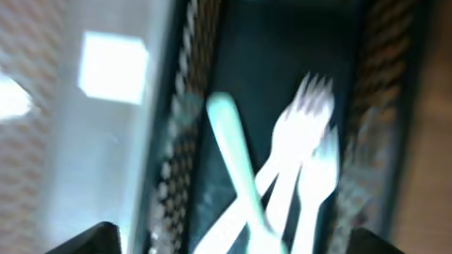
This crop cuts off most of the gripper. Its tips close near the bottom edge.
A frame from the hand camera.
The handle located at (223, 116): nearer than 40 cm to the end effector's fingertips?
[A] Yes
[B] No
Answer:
A
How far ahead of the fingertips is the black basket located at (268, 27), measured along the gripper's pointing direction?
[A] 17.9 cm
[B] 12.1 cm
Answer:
A
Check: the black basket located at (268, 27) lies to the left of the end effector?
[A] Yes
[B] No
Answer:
B
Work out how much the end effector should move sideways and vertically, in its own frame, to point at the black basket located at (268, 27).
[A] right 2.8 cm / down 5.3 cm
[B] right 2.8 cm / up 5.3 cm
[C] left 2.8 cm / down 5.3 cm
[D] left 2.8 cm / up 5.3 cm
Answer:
B
